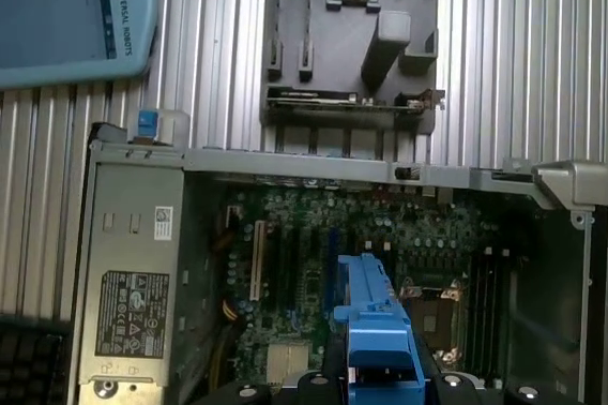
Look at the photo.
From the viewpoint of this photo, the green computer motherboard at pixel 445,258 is 478 millimetres away.
